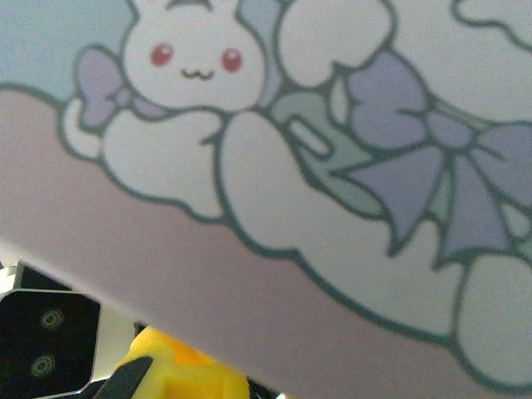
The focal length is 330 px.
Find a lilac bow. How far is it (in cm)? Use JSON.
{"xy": [104, 89], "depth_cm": 5.9}
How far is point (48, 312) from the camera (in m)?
0.135
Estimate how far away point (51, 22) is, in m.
0.061
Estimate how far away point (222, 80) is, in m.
0.057
